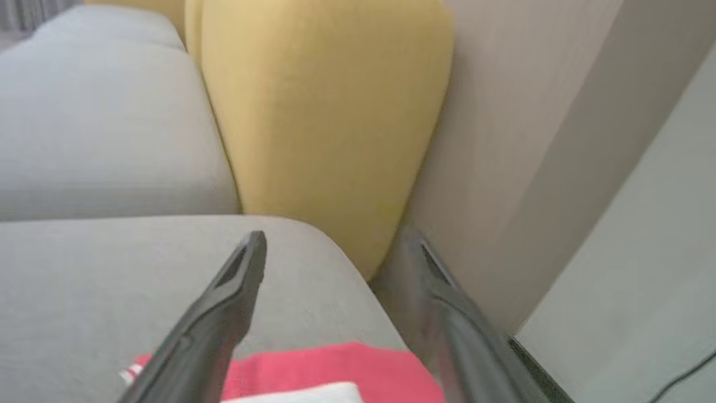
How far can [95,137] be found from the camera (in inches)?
20.23

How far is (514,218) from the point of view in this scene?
52.0 centimetres

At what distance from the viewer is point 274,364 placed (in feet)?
0.760

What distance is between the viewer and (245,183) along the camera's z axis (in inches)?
22.90

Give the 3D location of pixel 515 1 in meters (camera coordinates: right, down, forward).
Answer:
(0.215, -0.274, 0.489)

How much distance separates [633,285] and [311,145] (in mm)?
606

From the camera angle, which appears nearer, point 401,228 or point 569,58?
point 569,58

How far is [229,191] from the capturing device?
22.63 inches

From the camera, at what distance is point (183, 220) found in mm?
397

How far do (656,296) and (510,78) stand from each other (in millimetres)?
443

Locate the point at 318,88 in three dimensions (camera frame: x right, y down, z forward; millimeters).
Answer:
(-55, -156, 473)

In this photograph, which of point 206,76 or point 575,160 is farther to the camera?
point 206,76

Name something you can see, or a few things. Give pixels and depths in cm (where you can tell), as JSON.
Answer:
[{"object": "yellow back cushion", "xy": [328, 75], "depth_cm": 46.9}, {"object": "thin cable", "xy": [701, 365]}, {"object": "garment", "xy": [314, 379]}]

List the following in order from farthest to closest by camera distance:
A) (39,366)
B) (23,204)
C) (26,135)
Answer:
(26,135), (23,204), (39,366)

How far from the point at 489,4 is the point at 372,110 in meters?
0.231

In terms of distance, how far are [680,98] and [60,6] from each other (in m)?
3.774

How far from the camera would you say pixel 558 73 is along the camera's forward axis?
447 millimetres

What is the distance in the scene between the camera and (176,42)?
1448 millimetres
